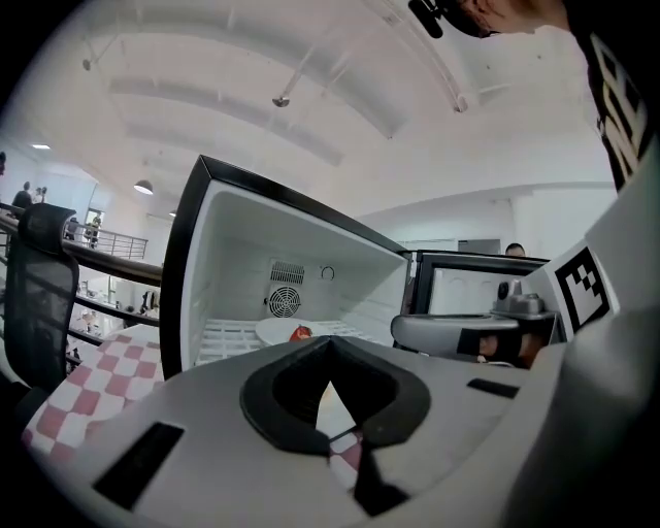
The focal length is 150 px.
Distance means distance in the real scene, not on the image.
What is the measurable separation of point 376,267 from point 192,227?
0.360m

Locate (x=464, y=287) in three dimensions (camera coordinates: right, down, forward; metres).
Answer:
(0.262, 0.048, 0.244)

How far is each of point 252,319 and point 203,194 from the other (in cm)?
29.7

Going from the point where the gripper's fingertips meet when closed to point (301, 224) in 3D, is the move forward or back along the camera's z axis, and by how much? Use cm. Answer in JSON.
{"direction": "forward", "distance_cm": 8.5}

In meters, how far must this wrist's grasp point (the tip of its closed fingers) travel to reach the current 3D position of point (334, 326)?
0.307

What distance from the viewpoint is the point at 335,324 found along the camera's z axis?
0.409 meters

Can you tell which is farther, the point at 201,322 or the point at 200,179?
the point at 201,322

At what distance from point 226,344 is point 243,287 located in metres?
0.150

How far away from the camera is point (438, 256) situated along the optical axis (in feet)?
0.924

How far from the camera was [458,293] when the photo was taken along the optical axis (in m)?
0.250

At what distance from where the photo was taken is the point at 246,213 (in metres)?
0.173

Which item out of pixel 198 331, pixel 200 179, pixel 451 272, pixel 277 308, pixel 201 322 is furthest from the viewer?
pixel 277 308

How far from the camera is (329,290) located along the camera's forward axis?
0.459m

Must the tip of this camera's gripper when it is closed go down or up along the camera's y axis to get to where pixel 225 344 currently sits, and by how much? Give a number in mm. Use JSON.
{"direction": "down", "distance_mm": 68}

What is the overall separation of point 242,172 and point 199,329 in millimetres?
199

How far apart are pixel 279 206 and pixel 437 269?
311 millimetres

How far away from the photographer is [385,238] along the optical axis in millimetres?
273

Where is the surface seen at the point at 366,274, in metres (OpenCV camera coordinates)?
(0.098, 0.032, 0.405)

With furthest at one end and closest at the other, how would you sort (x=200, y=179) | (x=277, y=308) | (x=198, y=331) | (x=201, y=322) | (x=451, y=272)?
(x=277, y=308)
(x=451, y=272)
(x=201, y=322)
(x=198, y=331)
(x=200, y=179)

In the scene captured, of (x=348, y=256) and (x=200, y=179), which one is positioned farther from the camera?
(x=348, y=256)

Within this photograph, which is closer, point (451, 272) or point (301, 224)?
point (301, 224)

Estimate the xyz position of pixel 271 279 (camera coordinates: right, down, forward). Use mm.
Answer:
(-138, 41, 356)

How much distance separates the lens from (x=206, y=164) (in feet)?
0.358

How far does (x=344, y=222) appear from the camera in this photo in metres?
0.211

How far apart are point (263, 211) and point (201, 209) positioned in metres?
0.067

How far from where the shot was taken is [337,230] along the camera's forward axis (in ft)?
0.680

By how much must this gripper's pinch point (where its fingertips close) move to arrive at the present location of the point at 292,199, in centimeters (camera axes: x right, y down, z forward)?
(-4.9, -12.4, 5.4)
